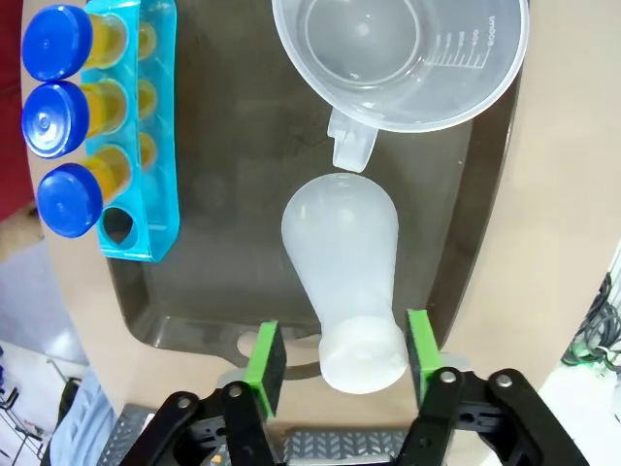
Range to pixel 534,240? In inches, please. about 11.0 in
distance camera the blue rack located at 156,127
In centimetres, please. about 19.9 cm
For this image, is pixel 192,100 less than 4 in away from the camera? no
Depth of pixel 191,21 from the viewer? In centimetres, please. about 19.2 cm
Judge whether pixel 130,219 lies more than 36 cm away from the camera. no
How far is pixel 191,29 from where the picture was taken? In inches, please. about 7.7 in
